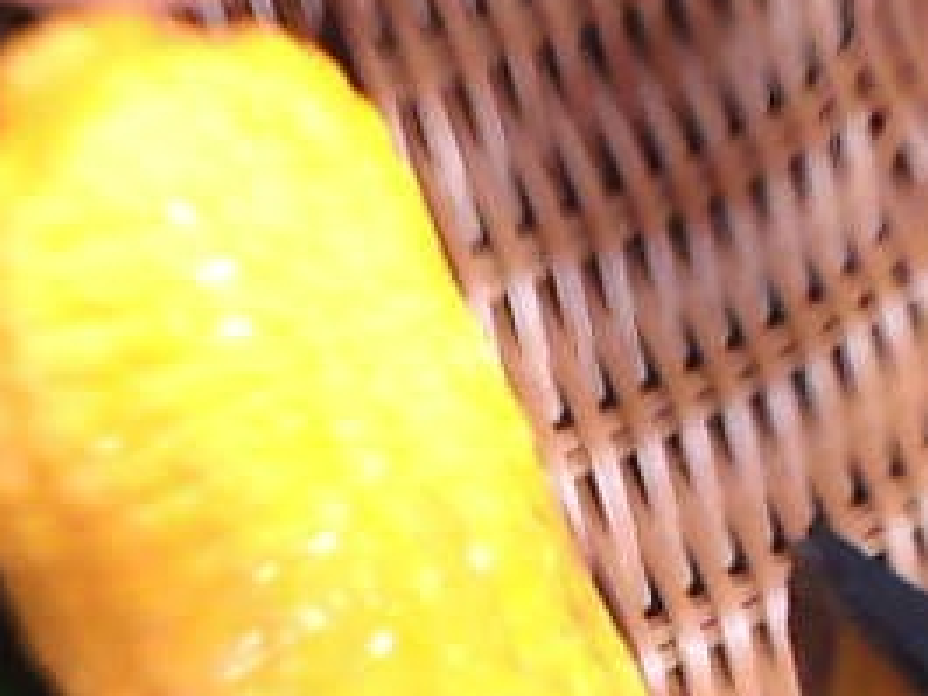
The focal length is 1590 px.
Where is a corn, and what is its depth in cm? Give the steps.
Position in the image: (236, 449)
Endpoints: (64, 693), (536, 470)
Size in pixels = sqrt((536 - 64)^2 + (693 - 470)^2) = 522 px
Physical size ≈ 4.3 cm
Distance = focal length * physical size / size in pixels = 1590 * 4.3 / 522 = 13.1 cm
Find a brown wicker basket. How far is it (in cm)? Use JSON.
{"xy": [919, 22], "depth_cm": 18.4}
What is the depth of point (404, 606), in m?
0.129
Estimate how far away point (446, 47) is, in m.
0.181
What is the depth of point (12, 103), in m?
0.135
